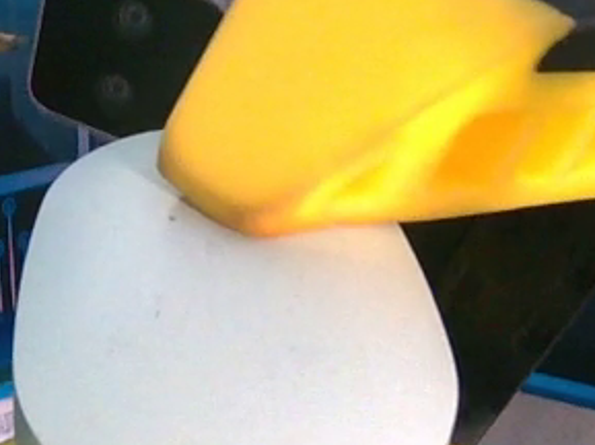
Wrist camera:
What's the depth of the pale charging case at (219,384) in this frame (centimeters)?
6.9
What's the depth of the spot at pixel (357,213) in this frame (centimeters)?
8.4
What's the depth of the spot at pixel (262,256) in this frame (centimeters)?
8.0
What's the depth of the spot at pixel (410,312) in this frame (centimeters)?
8.0
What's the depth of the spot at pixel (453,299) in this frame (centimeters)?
15.4
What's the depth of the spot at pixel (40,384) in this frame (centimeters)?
6.8
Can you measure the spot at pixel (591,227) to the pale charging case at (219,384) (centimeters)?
8.9
